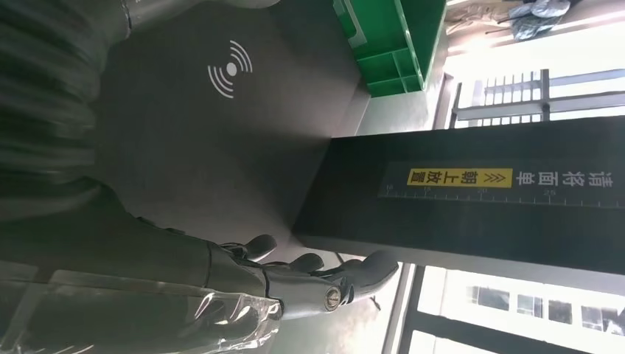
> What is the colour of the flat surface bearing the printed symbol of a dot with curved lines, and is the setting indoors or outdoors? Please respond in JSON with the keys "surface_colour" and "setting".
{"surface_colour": "dark grey", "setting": "indoors"}
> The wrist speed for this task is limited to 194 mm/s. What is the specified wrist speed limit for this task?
The specified wrist speed limit is 194 mm/s.
> I want to know how far the spot at (344, 200) is from the camera.
Approximately 35.5 centimeters.
> Compute the depth of the spot at (135, 63) in camera coordinates.
It's 22.1 centimeters away.
> Tell me which of the column @ (472, 192) and the spot at (140, 100) sits nearer to the lens.
I'd say the spot at (140, 100).
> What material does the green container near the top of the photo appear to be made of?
The green container appears to be made of plastic.
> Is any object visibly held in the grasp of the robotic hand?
No object is visibly held in the grasp of the robotic hand.
